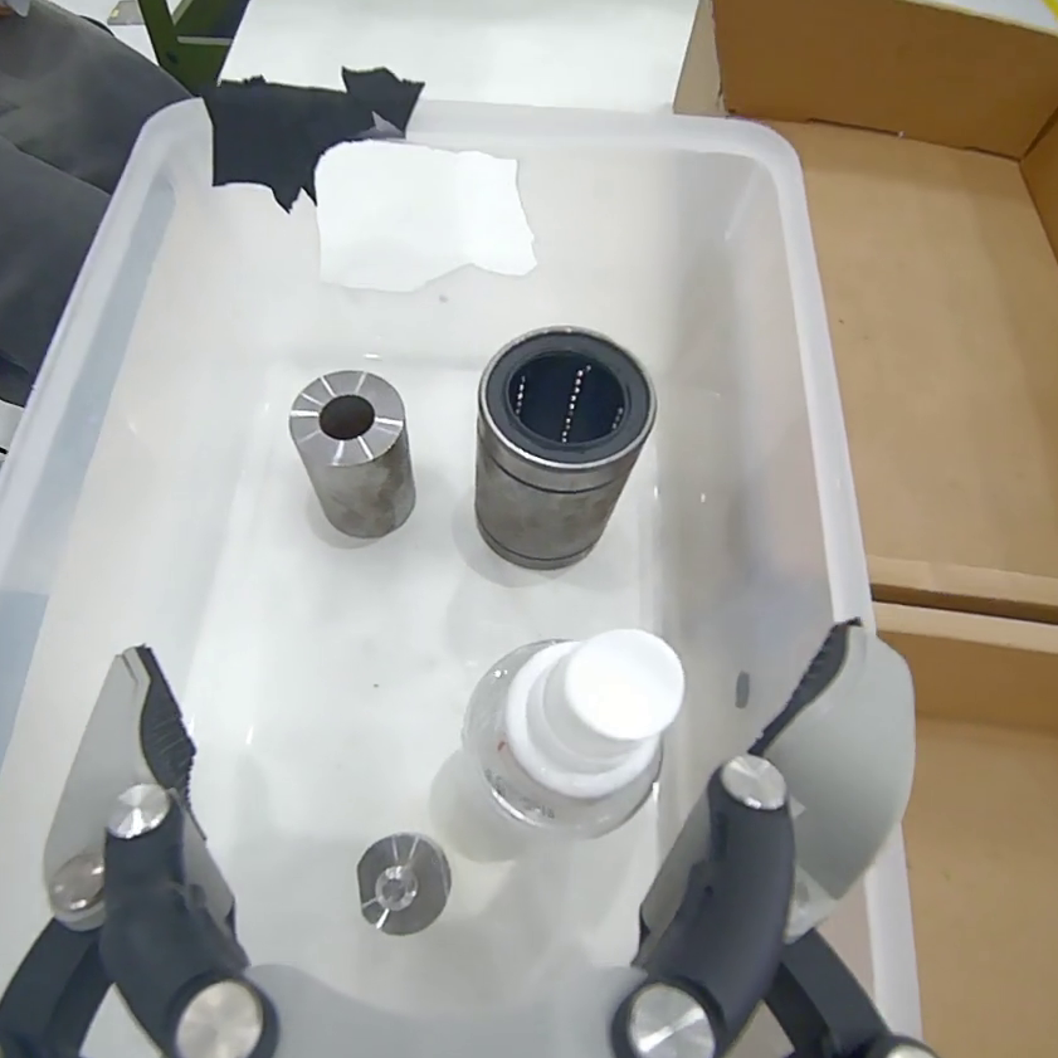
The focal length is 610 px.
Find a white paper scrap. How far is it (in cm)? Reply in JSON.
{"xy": [427, 223], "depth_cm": 20.5}
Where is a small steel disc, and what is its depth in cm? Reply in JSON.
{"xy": [400, 883], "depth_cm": 15.6}
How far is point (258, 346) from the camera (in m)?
0.261
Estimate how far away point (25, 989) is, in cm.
7.5
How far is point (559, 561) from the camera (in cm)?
22.5
